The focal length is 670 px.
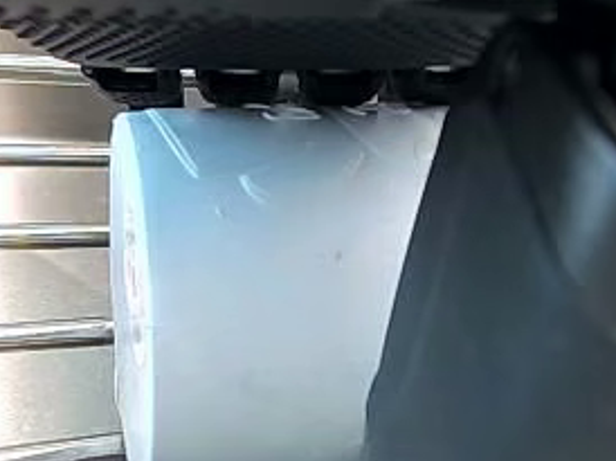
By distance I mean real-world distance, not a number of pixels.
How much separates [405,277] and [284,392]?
3.6 centimetres

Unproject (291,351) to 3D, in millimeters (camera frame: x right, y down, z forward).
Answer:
(-2, 18, 98)

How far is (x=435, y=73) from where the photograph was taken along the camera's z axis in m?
0.10

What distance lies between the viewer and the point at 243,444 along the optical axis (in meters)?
0.10

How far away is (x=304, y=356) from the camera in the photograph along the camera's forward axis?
9.8cm

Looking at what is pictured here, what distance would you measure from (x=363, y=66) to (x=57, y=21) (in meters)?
0.04

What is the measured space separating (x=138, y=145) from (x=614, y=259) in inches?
2.99

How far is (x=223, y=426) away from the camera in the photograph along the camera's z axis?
0.10 meters

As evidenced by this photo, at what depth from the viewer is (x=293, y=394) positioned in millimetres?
98

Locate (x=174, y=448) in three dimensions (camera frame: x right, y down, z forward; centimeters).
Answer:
(-2.0, 3.3, 9.9)

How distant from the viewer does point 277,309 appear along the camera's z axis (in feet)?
0.32

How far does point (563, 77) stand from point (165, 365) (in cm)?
6.7

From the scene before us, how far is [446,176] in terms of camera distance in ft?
0.22

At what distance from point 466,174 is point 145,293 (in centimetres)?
5.3

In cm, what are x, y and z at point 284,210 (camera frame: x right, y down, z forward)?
(-0.4, -0.3, 10.2)

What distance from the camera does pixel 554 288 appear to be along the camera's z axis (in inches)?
2.05

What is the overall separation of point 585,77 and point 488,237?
1.4 cm

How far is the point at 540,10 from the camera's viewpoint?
6.1 centimetres
